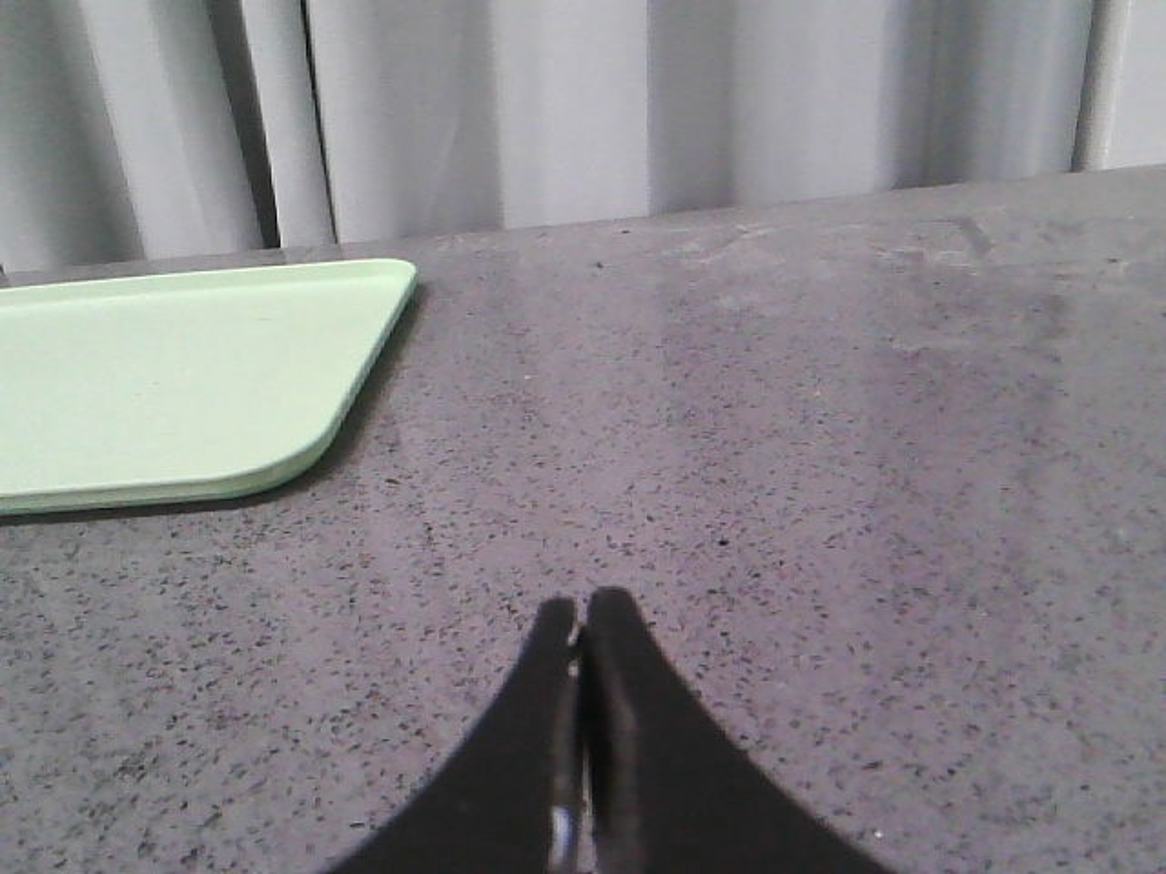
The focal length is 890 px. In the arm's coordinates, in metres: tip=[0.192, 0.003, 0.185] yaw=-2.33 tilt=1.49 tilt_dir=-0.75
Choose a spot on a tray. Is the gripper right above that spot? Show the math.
Tray: at (184, 386)
Spot straight below the gripper: below the picture
Gap right in the picture ~ -0.198 m
Gap up in the picture ~ 0.289 m
Picture right, in the arm's axes = (cos(yaw), sin(yaw)) = (cos(-2.33), sin(-2.33)) = (-0.688, -0.725)
Picture up, in the arm's axes = (-sin(yaw), cos(yaw)) = (0.725, -0.688)
Move = gap right * picture right + gap up * picture up = -0.198 * (-0.688, -0.725) + 0.289 * (0.725, -0.688) = (0.346, -0.055) m
Target = tip + move = (0.192, 0.003) + (0.346, -0.055) = (0.538, -0.052) m
Distance to move = sqrt(0.346**2 + (-0.055)**2) = 0.350 m
Lined up (within 0.02 m)? 0.350 >= 0.02, so no
